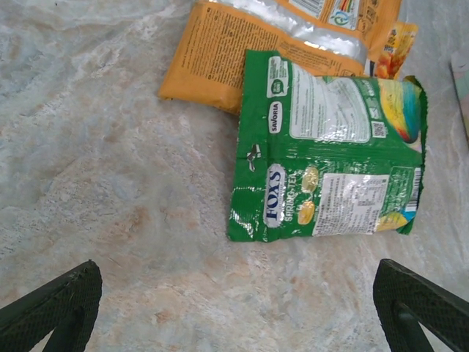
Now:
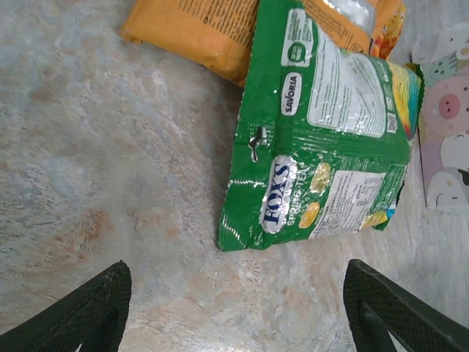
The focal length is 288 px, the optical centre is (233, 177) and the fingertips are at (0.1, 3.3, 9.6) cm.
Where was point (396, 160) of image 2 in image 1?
[396, 162]
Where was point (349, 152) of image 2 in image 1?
[335, 157]
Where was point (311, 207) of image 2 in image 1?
[305, 206]
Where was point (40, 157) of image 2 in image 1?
[108, 174]
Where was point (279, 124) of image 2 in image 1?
[269, 140]
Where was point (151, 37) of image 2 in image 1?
[175, 94]
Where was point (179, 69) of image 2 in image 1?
[199, 112]
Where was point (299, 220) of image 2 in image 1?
[296, 217]
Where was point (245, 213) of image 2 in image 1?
[249, 211]
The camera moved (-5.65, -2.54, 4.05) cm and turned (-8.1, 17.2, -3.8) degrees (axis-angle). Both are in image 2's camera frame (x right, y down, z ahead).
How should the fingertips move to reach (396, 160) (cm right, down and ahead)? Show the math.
Match in image 1: (396, 162)
Lens distortion: small
With the camera's turn undone = (396, 162) rotated by (8.1, -17.2, 3.8) degrees = (299, 131)
Shift in x = 299 - 396 = -97 px
Pixels from centre = 299 - 233 = 66 px
Depth = (focal length * move right - pixels from centre * move ahead) / shift = (288 * (-5.65) - 66 * 4.05) / (-97) = (-1627.2 - 267.3) / (-97) = -1894.5 / (-97) = 19.5 cm
Right of the camera = (x - centre x) * depth / focal length = (396 - 233) * 19.5 / 288 = 11.0 cm
Down from the camera = (y - centre y) * depth / focal length = (160 - 177) * 19.5 / 288 = -1.2 cm
Offset = (right, down, depth) - fingertips = (11.0, -1.2, 19.5) - (0.1, 3.3, 9.6) = (10.9, -4.5, 9.9) cm
Would closing now pinch that exact spot? no
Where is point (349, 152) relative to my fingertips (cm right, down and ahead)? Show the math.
Match in image 1: (335, 157)
Lens distortion: small
With the camera's turn undone = (335, 157) rotated by (8.1, -17.2, 3.8) degrees = (248, 121)
Shift in x = 248 - 349 = -101 px
Pixels from centre = 248 - 233 = 15 px
Depth = (focal length * move right - pixels from centre * move ahead) / shift = (288 * (-5.65) - 15 * 4.05) / (-101) = (-1627.2 - 60.75) / (-101) = -1687.95 / (-101) = 16.7 cm
Right of the camera = (x - centre x) * depth / focal length = (349 - 233) * 16.7 / 288 = 6.7 cm
Down from the camera = (y - centre y) * depth / focal length = (152 - 177) * 16.7 / 288 = -1.4 cm
Offset = (right, down, depth) - fingertips = (6.7, -1.4, 16.7) - (0.1, 3.3, 9.6) = (6.6, -4.7, 7.1) cm
Would closing now pinch that exact spot? no
